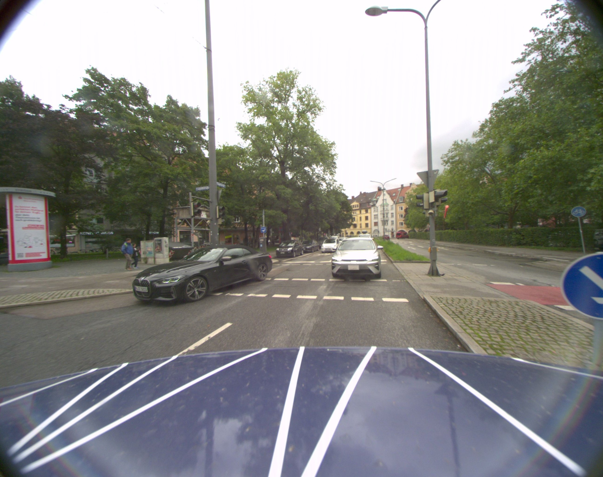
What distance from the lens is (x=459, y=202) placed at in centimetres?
2704

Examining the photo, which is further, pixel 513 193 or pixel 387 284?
pixel 513 193

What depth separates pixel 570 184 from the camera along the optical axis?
41.4 feet

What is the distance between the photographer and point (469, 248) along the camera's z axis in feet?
74.3

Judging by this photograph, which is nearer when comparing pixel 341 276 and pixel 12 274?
pixel 341 276

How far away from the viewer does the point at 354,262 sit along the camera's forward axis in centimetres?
761

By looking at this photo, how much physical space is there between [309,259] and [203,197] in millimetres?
10844

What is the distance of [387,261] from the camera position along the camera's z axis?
13.3m

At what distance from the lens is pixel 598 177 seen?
10238mm

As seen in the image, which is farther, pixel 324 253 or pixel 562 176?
pixel 324 253

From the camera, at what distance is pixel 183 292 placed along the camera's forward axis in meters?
5.18

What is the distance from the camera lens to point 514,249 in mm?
19447

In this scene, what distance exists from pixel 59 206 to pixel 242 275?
2158 centimetres

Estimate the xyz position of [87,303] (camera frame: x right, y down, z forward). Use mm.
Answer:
(-6094, 1762, 5984)

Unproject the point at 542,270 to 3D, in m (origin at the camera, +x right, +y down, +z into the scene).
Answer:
(10.67, 1.34, 9.44)

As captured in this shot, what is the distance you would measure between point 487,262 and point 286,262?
1233cm

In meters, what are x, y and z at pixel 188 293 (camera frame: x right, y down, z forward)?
(-2.87, 1.31, 5.33)

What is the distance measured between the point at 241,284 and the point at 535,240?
81.4 feet

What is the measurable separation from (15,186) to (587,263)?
30.9 meters

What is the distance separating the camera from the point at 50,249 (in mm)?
11889

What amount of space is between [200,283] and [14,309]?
4.67 metres

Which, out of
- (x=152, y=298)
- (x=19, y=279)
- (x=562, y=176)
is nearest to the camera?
(x=152, y=298)

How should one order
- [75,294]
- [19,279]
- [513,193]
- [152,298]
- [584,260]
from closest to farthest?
[152,298], [75,294], [19,279], [584,260], [513,193]
